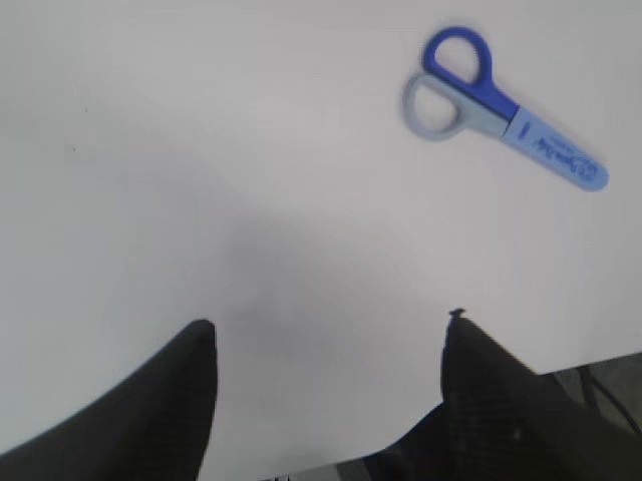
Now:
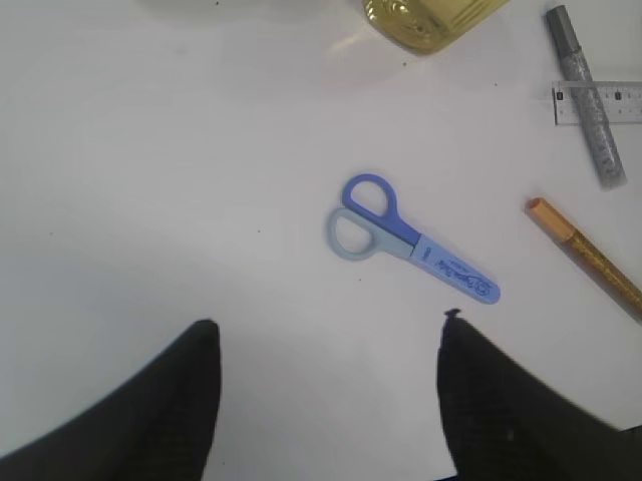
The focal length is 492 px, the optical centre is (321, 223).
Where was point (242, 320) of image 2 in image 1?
[304, 207]
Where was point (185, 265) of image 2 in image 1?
[237, 144]
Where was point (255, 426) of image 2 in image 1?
[320, 318]
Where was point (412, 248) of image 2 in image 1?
[507, 123]
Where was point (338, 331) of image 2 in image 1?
[412, 221]
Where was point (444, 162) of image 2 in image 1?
[557, 11]
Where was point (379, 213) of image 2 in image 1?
[469, 80]
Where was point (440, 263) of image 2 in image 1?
[540, 141]
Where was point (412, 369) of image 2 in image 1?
[495, 263]
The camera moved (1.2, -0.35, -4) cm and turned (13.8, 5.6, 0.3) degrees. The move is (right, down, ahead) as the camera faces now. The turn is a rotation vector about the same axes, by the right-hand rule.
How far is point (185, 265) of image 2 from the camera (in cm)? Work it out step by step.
In image 1: (237, 144)
Lens distortion: small
Without the rotation = (237, 144) rotated by (-13.8, -5.6, -0.3) degrees = (187, 264)
Parallax in x = 187 - 185 = 2 px, too small to triangulate
Estimated depth ≈ 26.3 cm
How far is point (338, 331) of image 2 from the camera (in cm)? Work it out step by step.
In image 1: (412, 221)
Lens distortion: small
Without the rotation = (412, 221) rotated by (-13.8, -5.6, -0.3) degrees = (365, 341)
Parallax in x = 365 - 338 = 27 px
Pixels from centre = 365 - 321 = 44 px
Depth = (focal length · move right - pixels from centre · move ahead) / parallax = (492 · 1.2 - 44 · (-4)) / 27 = (590.4 - (-176)) / 27 = 766.4 / 27 = 28.4 cm
